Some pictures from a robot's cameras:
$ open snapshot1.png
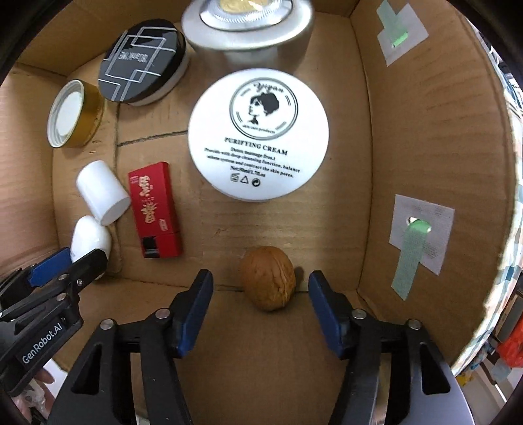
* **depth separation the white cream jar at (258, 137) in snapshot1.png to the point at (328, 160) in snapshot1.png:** 38 mm
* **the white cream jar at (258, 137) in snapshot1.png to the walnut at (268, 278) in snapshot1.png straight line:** 77 mm
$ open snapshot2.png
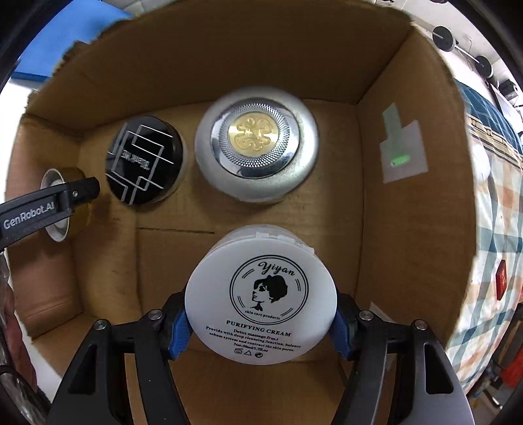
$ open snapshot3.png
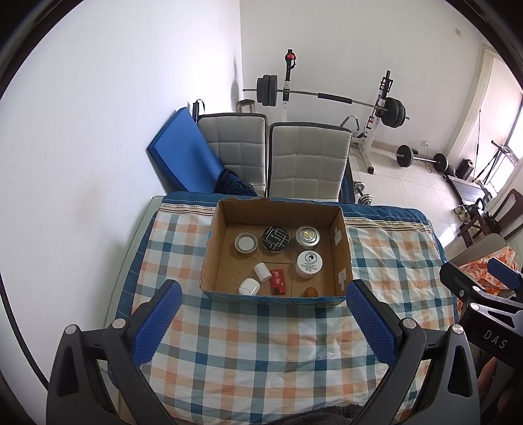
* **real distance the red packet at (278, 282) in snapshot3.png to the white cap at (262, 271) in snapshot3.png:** 52 mm
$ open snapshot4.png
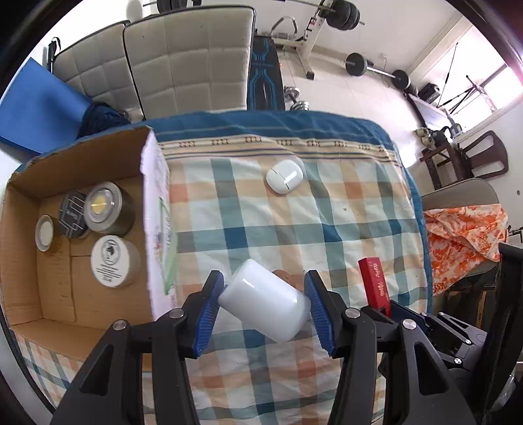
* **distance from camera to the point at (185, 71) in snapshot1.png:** 115 mm
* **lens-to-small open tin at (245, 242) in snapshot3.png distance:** 553 mm
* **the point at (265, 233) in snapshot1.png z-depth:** 136 mm
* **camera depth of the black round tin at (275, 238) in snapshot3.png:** 559 mm
